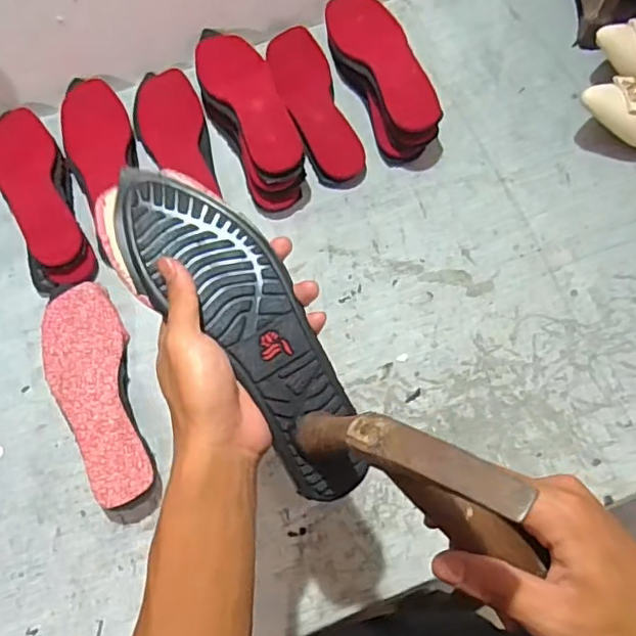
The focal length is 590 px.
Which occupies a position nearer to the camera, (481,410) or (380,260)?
(481,410)

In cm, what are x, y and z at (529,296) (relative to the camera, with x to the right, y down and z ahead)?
(22.8, -2.4, 63.5)

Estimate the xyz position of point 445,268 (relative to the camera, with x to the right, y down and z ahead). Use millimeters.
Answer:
(142, -55, 658)

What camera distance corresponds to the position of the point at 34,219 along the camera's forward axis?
0.661 meters

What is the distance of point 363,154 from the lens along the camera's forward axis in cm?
69.1

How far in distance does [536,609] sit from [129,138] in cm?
65.1

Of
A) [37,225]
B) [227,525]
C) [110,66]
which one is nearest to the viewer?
[227,525]

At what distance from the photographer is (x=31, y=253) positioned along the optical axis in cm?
64.9

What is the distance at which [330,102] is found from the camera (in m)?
0.710

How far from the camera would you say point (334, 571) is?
0.540 m

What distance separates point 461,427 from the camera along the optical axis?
59.0 cm

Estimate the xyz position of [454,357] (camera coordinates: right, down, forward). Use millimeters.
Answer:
(143, 41, 616)

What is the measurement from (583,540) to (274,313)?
8.22 inches

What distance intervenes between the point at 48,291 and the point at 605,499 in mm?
618

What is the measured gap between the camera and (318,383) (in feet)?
1.223

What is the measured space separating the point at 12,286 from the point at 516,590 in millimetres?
615

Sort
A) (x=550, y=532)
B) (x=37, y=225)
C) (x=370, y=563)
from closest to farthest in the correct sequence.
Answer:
1. (x=550, y=532)
2. (x=370, y=563)
3. (x=37, y=225)

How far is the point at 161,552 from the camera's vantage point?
0.319 metres

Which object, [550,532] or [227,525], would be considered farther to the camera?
[227,525]

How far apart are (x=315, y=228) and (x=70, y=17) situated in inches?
14.30

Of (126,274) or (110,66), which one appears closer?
(126,274)

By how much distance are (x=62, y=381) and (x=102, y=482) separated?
117 millimetres

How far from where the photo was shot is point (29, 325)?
655mm
